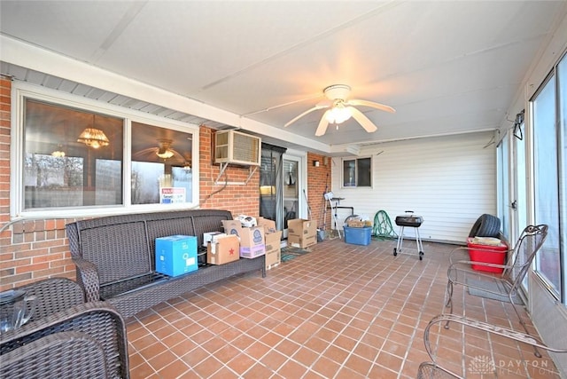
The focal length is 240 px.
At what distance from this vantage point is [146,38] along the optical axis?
1.91 metres

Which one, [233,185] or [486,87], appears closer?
[486,87]

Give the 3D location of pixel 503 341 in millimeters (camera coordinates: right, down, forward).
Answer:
(1880, 1294, 2070)

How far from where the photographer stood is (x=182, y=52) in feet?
6.93

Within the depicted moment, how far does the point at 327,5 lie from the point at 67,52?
222cm

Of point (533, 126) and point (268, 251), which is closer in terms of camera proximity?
point (533, 126)

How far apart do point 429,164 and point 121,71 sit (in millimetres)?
6294

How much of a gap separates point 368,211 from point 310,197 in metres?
1.71

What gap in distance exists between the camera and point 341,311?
2551 mm

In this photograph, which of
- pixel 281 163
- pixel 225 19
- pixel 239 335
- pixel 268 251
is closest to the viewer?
pixel 225 19

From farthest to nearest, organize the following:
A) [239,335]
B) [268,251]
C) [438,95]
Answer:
[268,251], [438,95], [239,335]

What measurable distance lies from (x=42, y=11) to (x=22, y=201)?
1630 millimetres

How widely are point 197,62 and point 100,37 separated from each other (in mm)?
726

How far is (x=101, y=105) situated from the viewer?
8.89ft

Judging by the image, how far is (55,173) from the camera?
243cm

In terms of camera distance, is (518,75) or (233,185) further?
(233,185)

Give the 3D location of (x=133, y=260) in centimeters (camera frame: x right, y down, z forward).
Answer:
(-160, 76, 259)

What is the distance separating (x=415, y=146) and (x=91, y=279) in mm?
6665

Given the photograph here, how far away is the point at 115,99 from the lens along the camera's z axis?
2.67m

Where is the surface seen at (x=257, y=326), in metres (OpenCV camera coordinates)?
(-0.24, 1.27, 2.26)

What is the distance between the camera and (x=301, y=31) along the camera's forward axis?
1818 mm

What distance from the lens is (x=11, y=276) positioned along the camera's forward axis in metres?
2.13

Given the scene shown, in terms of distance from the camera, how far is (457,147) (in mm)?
5566
